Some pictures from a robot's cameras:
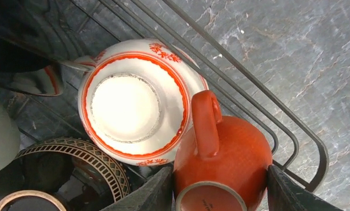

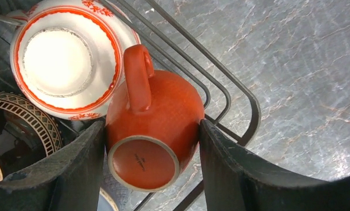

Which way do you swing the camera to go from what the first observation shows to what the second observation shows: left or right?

right

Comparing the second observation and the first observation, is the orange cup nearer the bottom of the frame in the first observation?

yes

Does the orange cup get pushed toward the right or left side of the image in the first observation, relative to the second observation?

right

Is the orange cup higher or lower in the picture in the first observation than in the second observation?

lower

